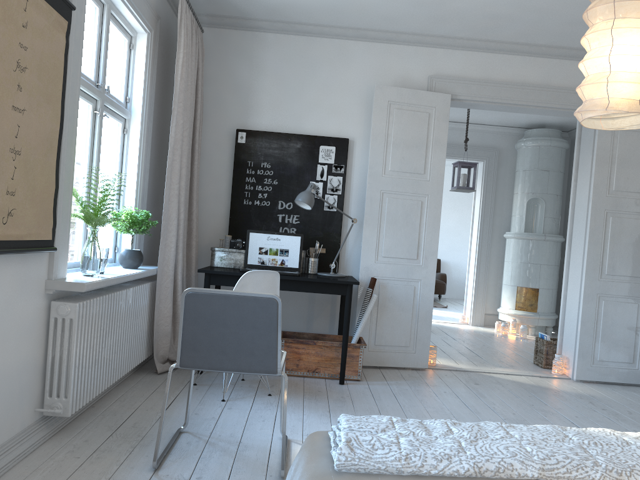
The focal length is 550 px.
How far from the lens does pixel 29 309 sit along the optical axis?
2446mm

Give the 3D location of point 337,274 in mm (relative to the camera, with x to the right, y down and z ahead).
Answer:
(137, 191, 4424)

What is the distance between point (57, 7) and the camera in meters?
2.38

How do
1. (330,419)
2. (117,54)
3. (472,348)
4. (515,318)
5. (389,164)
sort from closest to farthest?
(330,419), (117,54), (389,164), (472,348), (515,318)

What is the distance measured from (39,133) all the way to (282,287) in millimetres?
2068

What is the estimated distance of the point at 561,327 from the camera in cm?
509

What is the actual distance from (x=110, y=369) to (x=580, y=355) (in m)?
3.78

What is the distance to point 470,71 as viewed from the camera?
4740 mm

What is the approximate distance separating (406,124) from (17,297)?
10.7 ft

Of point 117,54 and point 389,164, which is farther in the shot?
point 389,164

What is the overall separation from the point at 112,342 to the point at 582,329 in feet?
12.4

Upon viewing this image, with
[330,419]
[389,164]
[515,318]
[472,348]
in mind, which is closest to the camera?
[330,419]

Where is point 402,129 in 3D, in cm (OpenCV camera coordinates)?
(69, -100, 460)

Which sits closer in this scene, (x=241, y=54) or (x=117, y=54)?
(x=117, y=54)

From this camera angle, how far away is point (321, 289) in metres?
4.02

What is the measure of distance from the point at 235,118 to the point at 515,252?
4.42 m

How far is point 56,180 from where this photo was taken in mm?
2525

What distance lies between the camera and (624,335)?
4739mm

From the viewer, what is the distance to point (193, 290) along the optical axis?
91.6 inches

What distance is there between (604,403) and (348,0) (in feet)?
11.6

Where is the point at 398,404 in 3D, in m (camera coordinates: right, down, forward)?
(0.52, 1.02, 3.64)

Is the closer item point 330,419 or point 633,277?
point 330,419

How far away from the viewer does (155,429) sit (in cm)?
286
